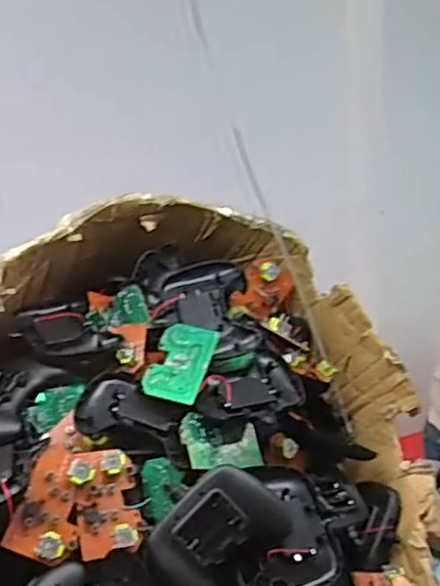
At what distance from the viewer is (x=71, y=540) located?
538 mm

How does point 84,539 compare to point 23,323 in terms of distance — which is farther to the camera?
point 23,323

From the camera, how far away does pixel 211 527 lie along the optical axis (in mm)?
578

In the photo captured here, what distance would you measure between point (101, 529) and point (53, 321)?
0.25m

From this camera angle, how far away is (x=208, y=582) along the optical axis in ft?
1.85

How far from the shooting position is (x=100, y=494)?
0.57 metres

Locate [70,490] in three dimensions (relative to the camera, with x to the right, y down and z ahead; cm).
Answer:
(-12.8, 16.9, 55.4)

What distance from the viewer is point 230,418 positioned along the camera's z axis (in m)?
0.64

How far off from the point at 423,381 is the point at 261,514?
175.4 centimetres

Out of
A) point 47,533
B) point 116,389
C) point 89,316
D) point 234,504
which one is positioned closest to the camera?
point 47,533

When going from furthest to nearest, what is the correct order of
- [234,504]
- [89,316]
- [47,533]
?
[89,316] → [234,504] → [47,533]

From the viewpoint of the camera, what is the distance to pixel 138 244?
0.79m

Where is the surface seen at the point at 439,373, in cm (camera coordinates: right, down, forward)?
(55.4, 20.7, 172.0)

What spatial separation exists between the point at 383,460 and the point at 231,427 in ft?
0.70

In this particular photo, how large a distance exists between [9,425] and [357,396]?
43.6 centimetres

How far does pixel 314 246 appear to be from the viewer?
8.315ft

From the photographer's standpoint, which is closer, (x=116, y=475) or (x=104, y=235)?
(x=116, y=475)

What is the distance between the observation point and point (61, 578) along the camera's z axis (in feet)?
1.69

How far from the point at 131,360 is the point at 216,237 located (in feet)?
0.75

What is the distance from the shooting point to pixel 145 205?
2.501 feet

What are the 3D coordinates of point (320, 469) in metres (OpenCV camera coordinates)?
(0.106, 0.189, 0.704)

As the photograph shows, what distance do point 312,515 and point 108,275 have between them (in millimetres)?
348
